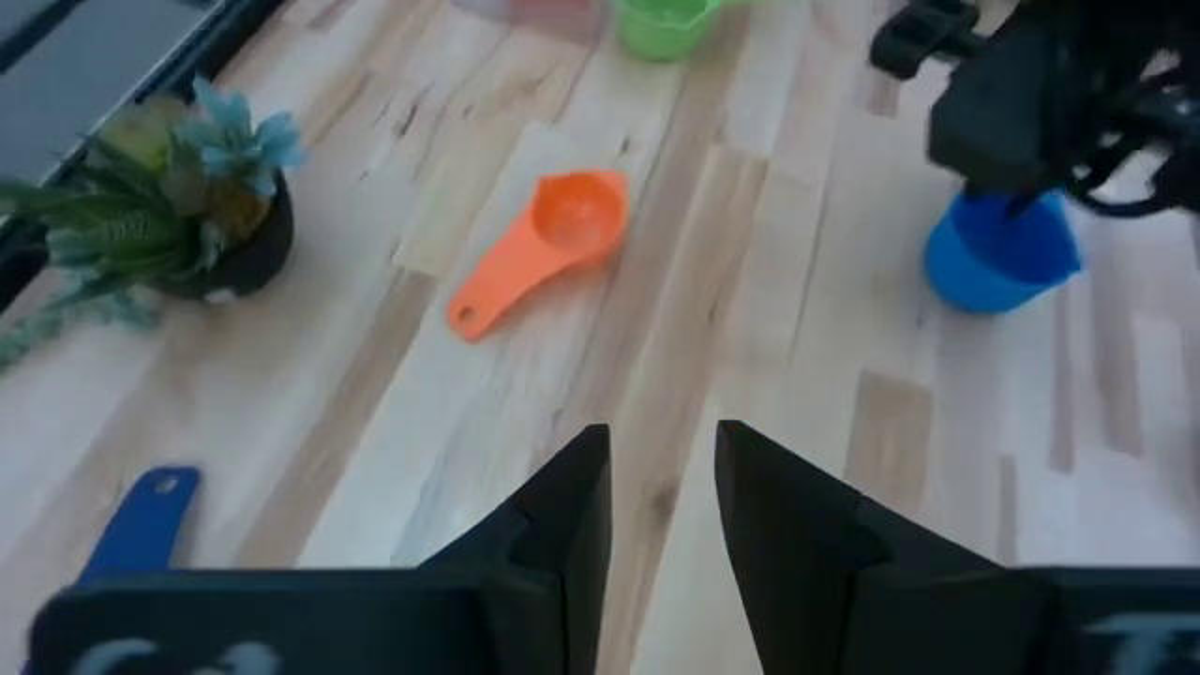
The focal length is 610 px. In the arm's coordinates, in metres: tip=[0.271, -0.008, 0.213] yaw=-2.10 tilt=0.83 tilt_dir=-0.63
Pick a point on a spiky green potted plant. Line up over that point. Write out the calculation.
Spiky green potted plant: at (164, 214)
Where the gripper would land: (583, 584)
Gap right in the image ≈ -0.204 m
Gap up in the image ≈ 0.151 m
Image right, in the arm's axes = (cos(yaw), sin(yaw)) = (cos(-2.10), sin(-2.10)) = (-0.505, -0.863)
Image up, in the arm's axes = (-sin(yaw), cos(yaw)) = (0.863, -0.505)
Move = gap right × image right + gap up × image up = -0.204 × (-0.505, -0.863) + 0.151 × (0.863, -0.505) = (0.233, 0.100) m
New position = tip + move = (0.271, -0.008) + (0.233, 0.100) = (0.504, 0.092) m
Length of the move = √(0.233² + 0.100²) = 0.254 m
Lined up before moving (within 0.02 m)? 0.254 ≥ 0.02, so no
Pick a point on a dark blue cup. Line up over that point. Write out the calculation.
Dark blue cup: at (1022, 270)
Where the gripper would land: (583, 584)
Gap right in the image ≈ 0.283 m
Gap up in the image ≈ 0.188 m
Image right, in the arm's axes = (cos(yaw), sin(yaw)) = (cos(-2.10), sin(-2.10)) = (-0.505, -0.863)
Image up, in the arm's axes = (-sin(yaw), cos(yaw)) = (0.863, -0.505)
Move = gap right × image right + gap up × image up = 0.283 × (-0.505, -0.863) + 0.188 × (0.863, -0.505) = (0.019, -0.339) m
New position = tip + move = (0.271, -0.008) + (0.019, -0.339) = (0.290, -0.347) m
Length of the move = √(0.019² + (-0.339)²) = 0.340 m
Lined up before moving (within 0.02 m)? 0.340 ≥ 0.02, so no
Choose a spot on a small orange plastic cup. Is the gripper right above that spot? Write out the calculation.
Small orange plastic cup: at (565, 235)
Where the gripper would land: (583, 584)
Gap right in the image ≈ -0.015 m
Gap up in the image ≈ 0.212 m
Image right, in the arm's axes = (cos(yaw), sin(yaw)) = (cos(-2.10), sin(-2.10)) = (-0.505, -0.863)
Image up, in the arm's axes = (-sin(yaw), cos(yaw)) = (0.863, -0.505)
Move = gap right × image right + gap up × image up = -0.015 × (-0.505, -0.863) + 0.212 × (0.863, -0.505) = (0.191, -0.094) m
New position = tip + move = (0.271, -0.008) + (0.191, -0.094) = (0.462, -0.102) m
Length of the move = √(0.191² + (-0.094)²) = 0.213 m
Lined up (within 0.02 m)? 0.213 ≥ 0.02, so no
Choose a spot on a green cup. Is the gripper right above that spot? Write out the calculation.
Green cup: at (672, 29)
Where the gripper would land: (583, 584)
Gap right in the image ≈ 0.059 m
Gap up in the image ≈ 0.386 m
Image right, in the arm's axes = (cos(yaw), sin(yaw)) = (cos(-2.10), sin(-2.10)) = (-0.505, -0.863)
Image up, in the arm's axes = (-sin(yaw), cos(yaw)) = (0.863, -0.505)
Move = gap right × image right + gap up × image up = 0.059 × (-0.505, -0.863) + 0.386 × (0.863, -0.505) = (0.303, -0.246) m
New position = tip + move = (0.271, -0.008) + (0.303, -0.246) = (0.574, -0.254) m
Length of the move = √(0.303² + (-0.246)²) = 0.390 m
Lined up (within 0.02 m)? 0.390 ≥ 0.02, so no
